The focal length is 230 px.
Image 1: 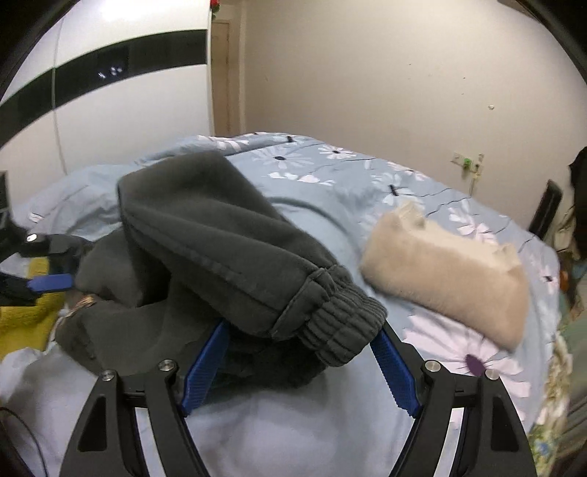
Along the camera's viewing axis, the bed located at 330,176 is 61.9 cm out.
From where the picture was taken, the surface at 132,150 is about 95.7 cm away.
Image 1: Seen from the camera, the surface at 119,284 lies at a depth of 18.4 cm.
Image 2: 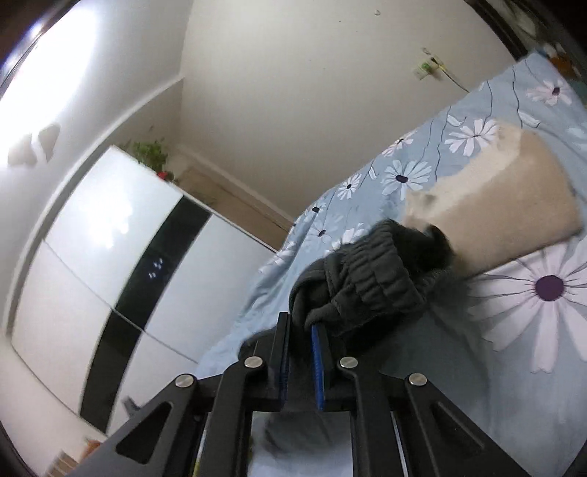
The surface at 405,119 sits 136.3 cm from the camera.
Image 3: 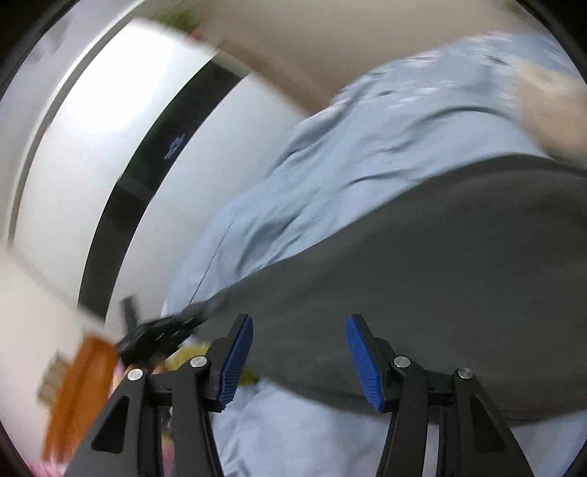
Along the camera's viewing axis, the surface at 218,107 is 110.3 cm out.
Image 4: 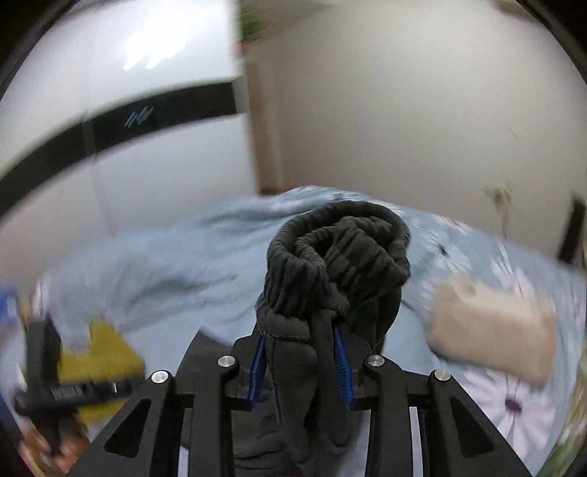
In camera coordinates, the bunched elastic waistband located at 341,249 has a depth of 10.6 cm.
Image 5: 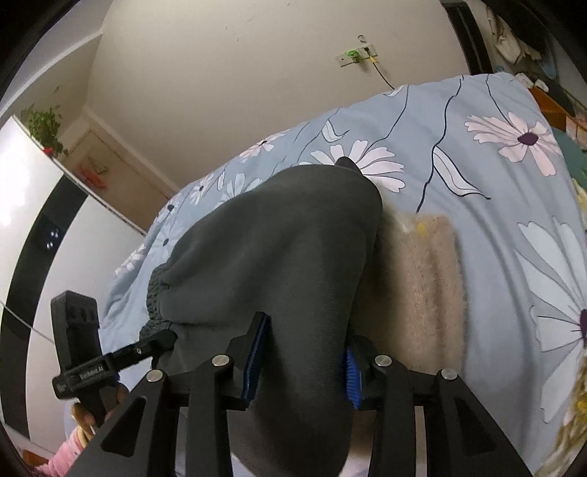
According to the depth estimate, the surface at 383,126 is 30.8 cm from the camera.
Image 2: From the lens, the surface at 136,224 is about 134.5 cm away.
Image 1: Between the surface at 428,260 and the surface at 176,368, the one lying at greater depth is the surface at 428,260.
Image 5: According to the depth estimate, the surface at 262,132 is 161.4 cm from the camera.
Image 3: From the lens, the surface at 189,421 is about 4.7 cm away.
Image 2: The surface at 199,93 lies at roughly 179.4 cm from the camera.
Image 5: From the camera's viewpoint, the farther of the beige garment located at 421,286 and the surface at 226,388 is the beige garment located at 421,286.
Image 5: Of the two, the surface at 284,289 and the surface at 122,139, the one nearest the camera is the surface at 284,289.
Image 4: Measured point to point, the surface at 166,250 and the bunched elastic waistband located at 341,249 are 59.7 cm apart.
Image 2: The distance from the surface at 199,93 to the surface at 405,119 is 206.9 cm.
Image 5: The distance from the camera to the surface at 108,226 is 114.6 cm.
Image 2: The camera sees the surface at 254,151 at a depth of 238.1 cm.
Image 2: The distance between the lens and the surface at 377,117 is 146.7 cm.
